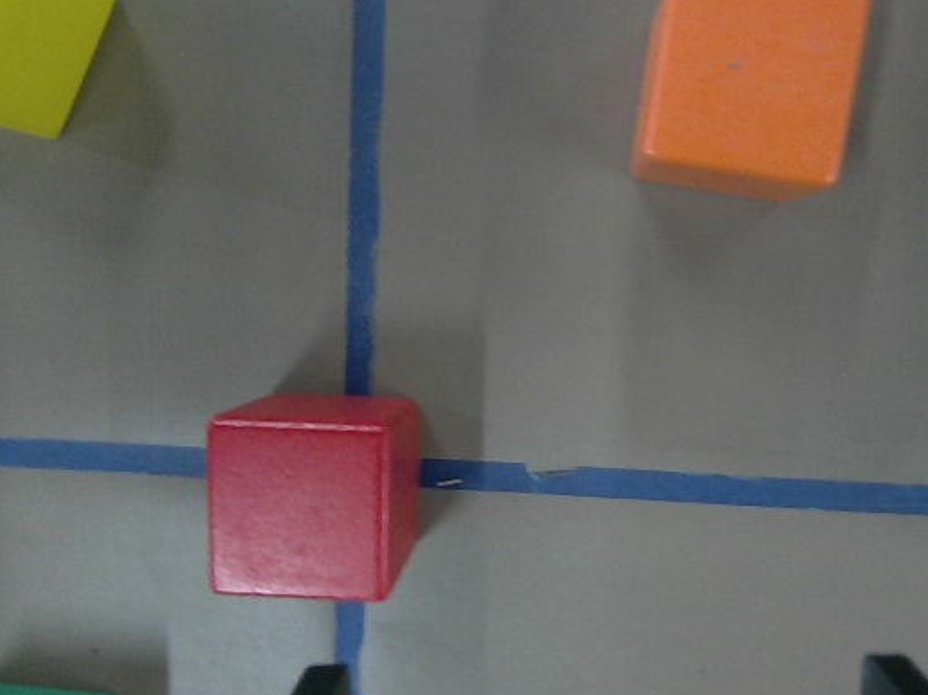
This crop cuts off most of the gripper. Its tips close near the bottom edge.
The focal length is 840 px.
Input: How should I move — left/right, up/down — so the gripper aims at the red block at (312, 474)? No need to be exact.
Output: left: 0.07 metres and up: 0.02 metres
Input: What's the planar correction from the current tool axis to the yellow cube at (33, 15)? No need to be exact.
Output: left: 0.15 metres and up: 0.15 metres
Input: How far is the yellow cube at (33, 15) beyond where the jaws currently end, along the gripper axis? No need to be exact.
Output: about 0.08 metres
